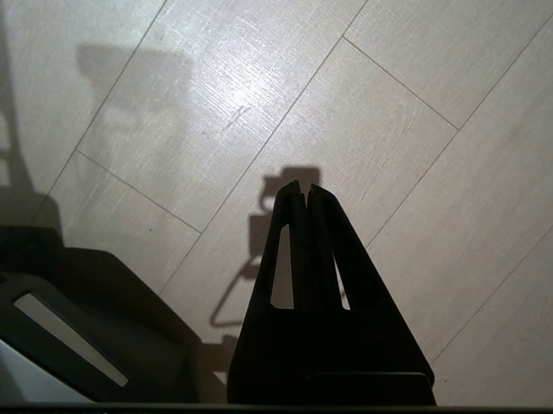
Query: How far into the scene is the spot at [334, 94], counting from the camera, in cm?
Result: Somewhere near 47.8 cm.
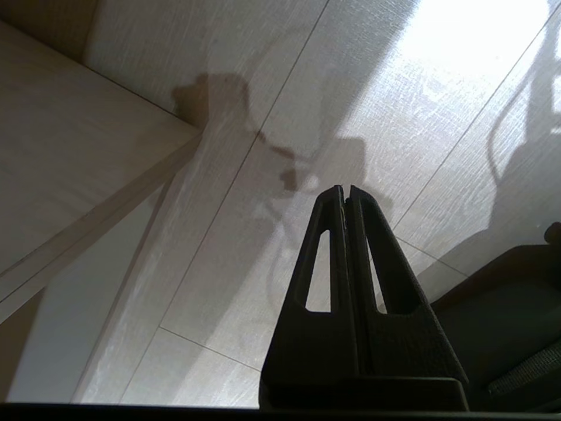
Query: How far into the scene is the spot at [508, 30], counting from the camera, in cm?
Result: Somewhere near 36.0 cm.
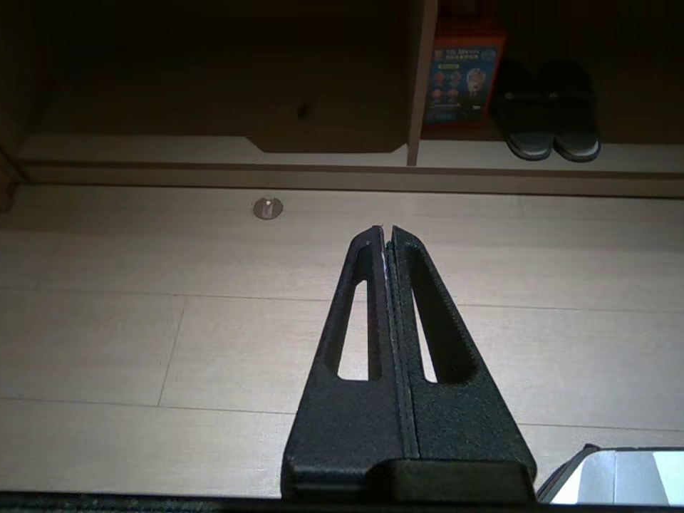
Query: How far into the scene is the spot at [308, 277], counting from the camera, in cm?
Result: Somewhere near 85.1 cm.
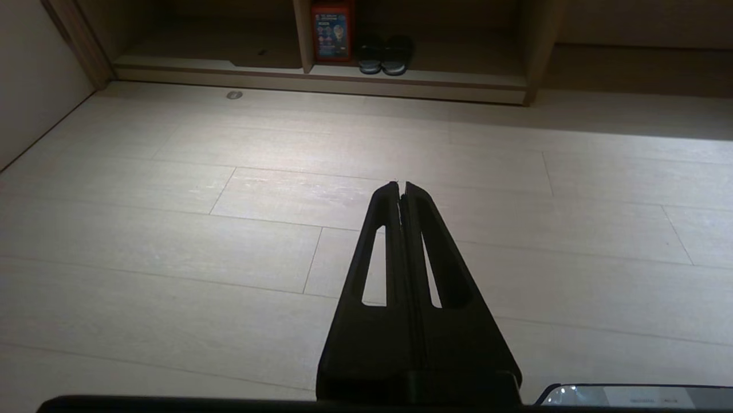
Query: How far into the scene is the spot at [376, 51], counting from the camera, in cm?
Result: Somewhere near 138.1 cm.
